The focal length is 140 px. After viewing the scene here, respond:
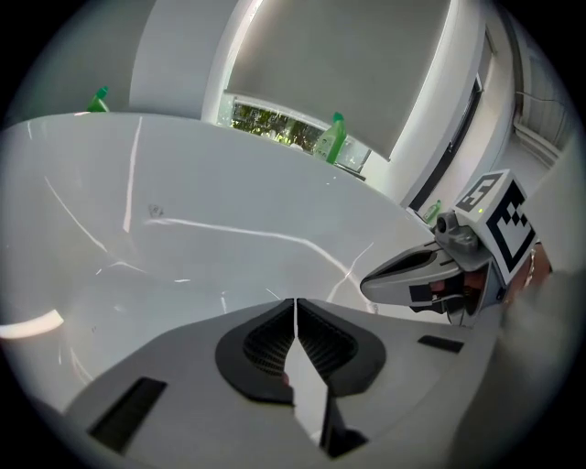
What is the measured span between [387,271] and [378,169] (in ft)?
2.55

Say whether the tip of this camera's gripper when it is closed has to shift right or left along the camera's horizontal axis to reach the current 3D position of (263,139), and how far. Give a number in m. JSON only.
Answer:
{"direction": "left", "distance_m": 0.066}

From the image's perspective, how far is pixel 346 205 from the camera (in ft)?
1.04

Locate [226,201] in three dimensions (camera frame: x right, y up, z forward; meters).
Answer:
(-0.149, 0.069, 0.286)

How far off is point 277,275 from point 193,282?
0.24 meters

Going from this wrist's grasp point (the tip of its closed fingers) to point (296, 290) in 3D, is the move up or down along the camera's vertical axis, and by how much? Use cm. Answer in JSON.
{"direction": "down", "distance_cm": 12.6}

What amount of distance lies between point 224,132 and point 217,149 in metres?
0.04

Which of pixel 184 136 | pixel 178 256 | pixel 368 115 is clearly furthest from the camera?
pixel 368 115

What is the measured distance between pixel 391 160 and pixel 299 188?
642mm

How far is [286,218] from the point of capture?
1.119 ft

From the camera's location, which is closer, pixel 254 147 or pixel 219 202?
pixel 254 147

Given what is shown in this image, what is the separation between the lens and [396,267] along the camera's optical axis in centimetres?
12.9

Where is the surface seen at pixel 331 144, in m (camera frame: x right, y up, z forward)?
(0.114, 0.263, 0.362)

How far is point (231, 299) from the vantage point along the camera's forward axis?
1.165 ft

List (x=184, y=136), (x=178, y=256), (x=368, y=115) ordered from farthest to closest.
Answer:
(x=368, y=115) > (x=178, y=256) > (x=184, y=136)

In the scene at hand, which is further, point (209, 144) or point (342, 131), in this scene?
point (342, 131)

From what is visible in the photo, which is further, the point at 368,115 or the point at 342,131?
the point at 368,115

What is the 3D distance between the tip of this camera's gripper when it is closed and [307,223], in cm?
25.2

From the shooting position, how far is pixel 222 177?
25.4 cm

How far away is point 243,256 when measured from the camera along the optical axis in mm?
364

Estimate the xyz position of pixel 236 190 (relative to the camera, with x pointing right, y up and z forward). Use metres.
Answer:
(-0.122, 0.090, 0.279)

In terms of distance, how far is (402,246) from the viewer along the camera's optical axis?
0.27 metres

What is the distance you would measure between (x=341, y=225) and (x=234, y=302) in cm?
36.4

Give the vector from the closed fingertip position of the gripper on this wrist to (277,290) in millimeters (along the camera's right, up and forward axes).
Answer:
(-56, -126, 295)

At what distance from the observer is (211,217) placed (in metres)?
0.30

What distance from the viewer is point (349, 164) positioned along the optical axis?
79.6cm

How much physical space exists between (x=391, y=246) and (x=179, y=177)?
490 millimetres
